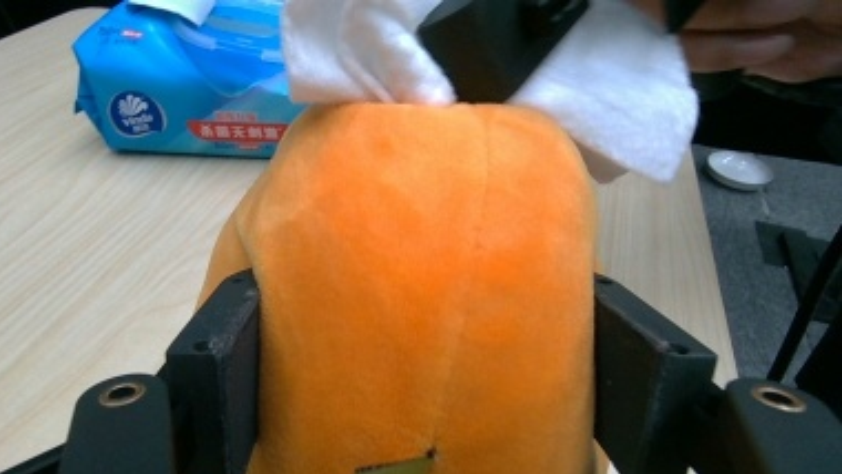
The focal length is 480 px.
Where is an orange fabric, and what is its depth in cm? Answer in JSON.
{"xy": [408, 229], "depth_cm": 7.3}
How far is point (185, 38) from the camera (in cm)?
27.8
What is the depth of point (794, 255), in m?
1.164
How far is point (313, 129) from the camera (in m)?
0.083
